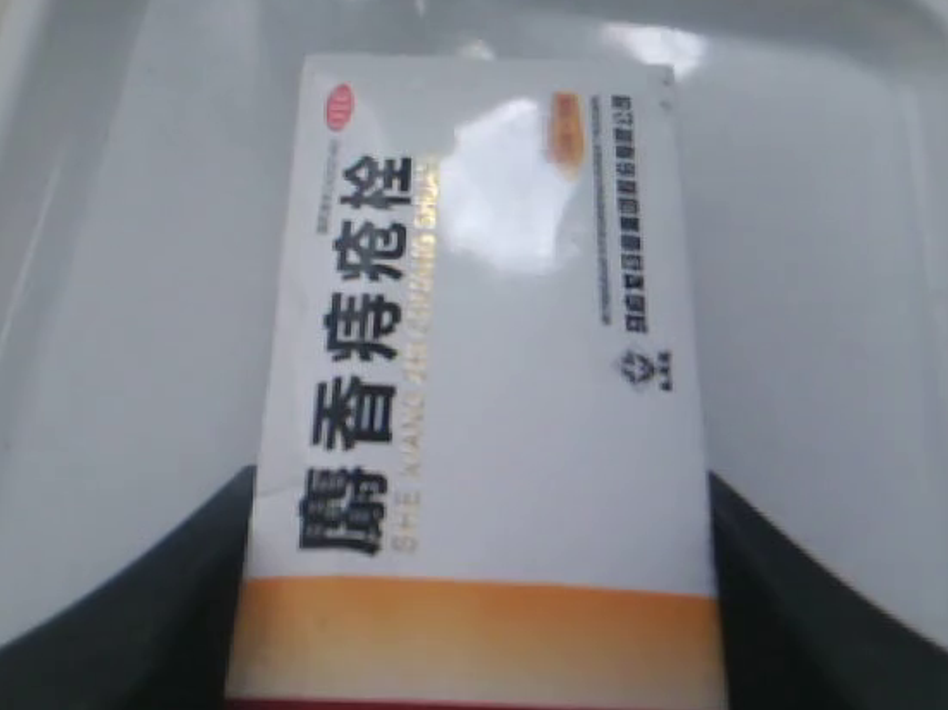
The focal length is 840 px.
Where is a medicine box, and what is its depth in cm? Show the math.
Location: (482, 377)
Opposite edges: (267, 404), (699, 404)
Size in pixels = 699 - 267 = 432 px
Physical size ≈ 5.1 cm
Distance from the camera = focal length × physical size / size in pixels = 840 × 5.1 / 432 = 9.9 cm
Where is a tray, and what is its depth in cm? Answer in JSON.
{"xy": [895, 274], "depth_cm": 16.6}
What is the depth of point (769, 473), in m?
0.148
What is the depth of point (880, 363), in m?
0.158
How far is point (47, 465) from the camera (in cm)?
13.5
